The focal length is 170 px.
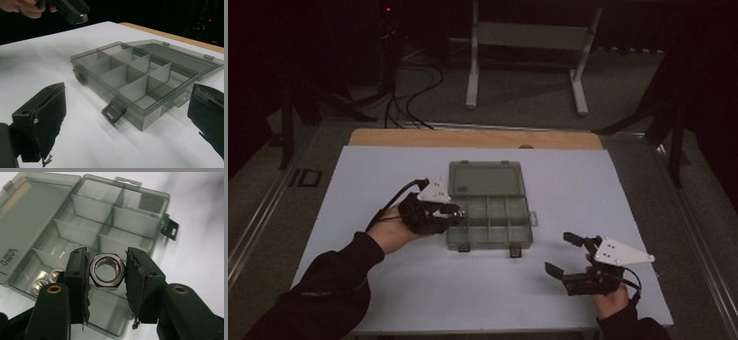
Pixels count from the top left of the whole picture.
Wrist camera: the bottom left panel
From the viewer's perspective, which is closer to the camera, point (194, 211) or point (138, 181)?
point (194, 211)

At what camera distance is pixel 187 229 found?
10.67 inches

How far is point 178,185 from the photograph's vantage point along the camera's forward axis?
316mm

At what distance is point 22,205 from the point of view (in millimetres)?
276

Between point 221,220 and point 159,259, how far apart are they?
12.3 cm

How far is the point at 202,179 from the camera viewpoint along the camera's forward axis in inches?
12.84

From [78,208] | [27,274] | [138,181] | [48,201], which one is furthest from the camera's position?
[138,181]

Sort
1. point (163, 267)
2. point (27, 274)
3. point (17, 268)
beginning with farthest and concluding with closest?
point (163, 267) > point (27, 274) > point (17, 268)

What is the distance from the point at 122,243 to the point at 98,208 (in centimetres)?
7.1

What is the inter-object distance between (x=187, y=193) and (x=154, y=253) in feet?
0.44

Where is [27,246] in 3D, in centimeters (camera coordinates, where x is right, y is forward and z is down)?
(-12.1, 23.5, -1.4)

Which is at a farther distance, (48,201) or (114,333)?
(48,201)

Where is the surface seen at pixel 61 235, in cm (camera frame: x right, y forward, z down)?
(-7.2, 24.2, -3.0)

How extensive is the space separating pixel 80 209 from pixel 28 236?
88mm

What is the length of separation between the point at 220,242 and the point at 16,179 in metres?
0.35

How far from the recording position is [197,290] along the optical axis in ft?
0.74

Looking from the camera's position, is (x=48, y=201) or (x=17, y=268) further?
(x=48, y=201)

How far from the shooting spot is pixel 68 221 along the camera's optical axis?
0.27 m

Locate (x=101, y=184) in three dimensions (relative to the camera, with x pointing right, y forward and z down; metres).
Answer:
(-0.016, 0.261, -0.108)

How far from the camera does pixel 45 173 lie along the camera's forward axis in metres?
0.29

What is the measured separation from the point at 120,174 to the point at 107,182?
8.1 centimetres

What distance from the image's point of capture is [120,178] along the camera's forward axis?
0.883 feet

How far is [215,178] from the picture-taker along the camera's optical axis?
32.8 centimetres
